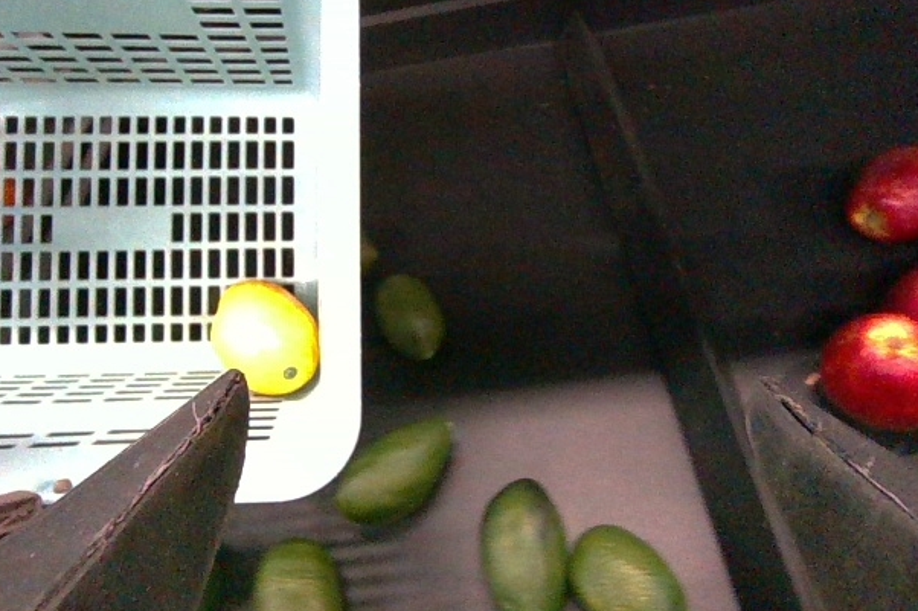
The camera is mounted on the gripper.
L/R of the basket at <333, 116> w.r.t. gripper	Left.
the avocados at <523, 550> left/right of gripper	Right.
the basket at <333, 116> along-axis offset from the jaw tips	8 inches.
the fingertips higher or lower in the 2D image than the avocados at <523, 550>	Higher.
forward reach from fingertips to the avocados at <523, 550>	7 inches.
